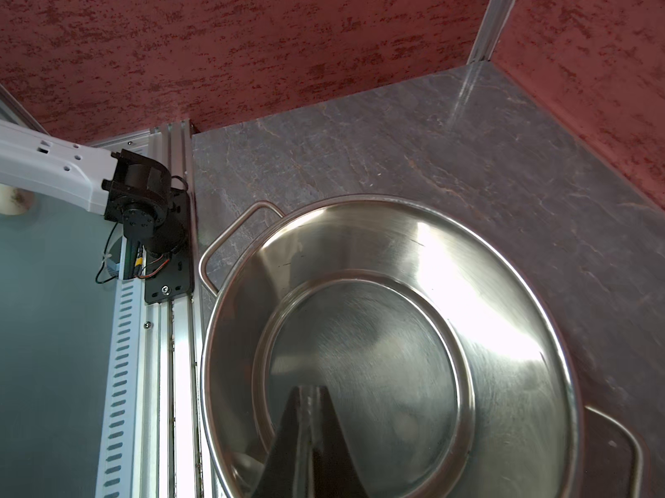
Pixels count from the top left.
Query: The handle at <230, 230> — depth?
Result: 25.1 centimetres
Query: Estimate the distance between the camera and the surface at <524, 446>.
Result: 23.8 centimetres
Query: Pick the farther one: the surface at <316, 67> or the surface at <614, 234>.
Result: The surface at <316, 67>
Query: The surface at <318, 178> closer than the surface at <366, 316>? Write 1 for yes and 0 for no.
Result: 0
Query: Let me know the depth of the surface at <270, 186>.
Result: 50.6 centimetres
Query: Based on this photo, what's the distance between the handle at <230, 230> and the surface at <1, 395>?
Result: 40.2 centimetres
Query: Say how far the surface at <316, 67> is from the surface at <318, 178>.
Result: 27.6 centimetres
